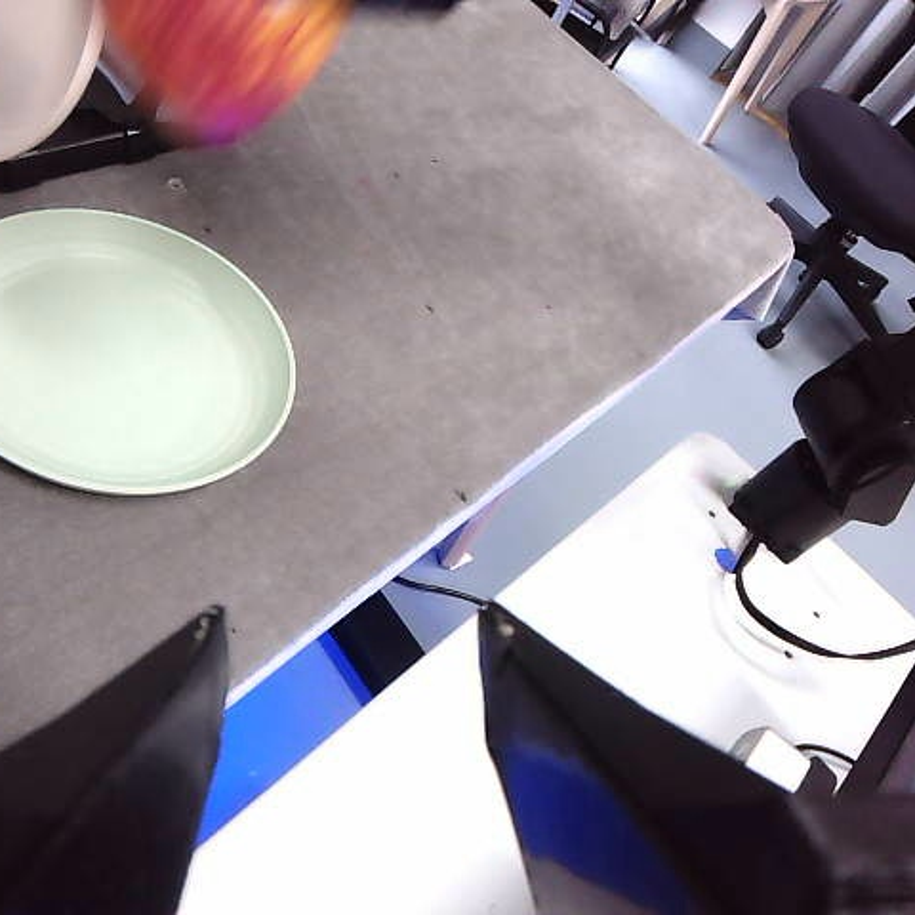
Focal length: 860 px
Prompt: How far must you still advance to be level with the green plate at column 92, row 342?
Options: 27.5 inches | 14.4 inches
Response: 14.4 inches

Prompt: Which way is the green plate at column 92, row 342, left or right of the gripper jaws?
Options: left | right
Response: left

